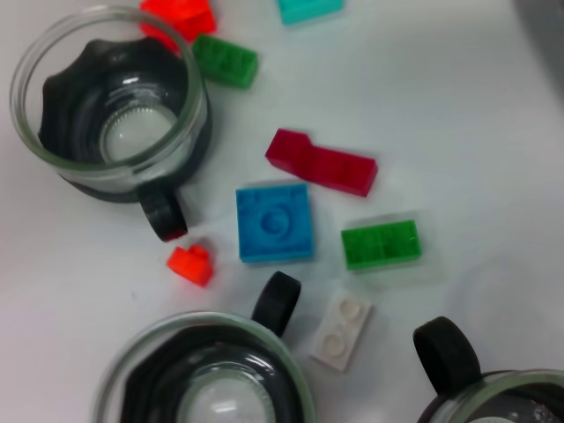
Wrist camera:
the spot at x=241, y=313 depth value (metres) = 0.24
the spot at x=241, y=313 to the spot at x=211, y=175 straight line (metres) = 0.07
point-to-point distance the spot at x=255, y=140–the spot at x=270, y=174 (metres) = 0.02
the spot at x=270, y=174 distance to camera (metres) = 0.26
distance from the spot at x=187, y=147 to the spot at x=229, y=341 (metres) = 0.08
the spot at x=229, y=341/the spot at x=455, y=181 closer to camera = spot at x=229, y=341
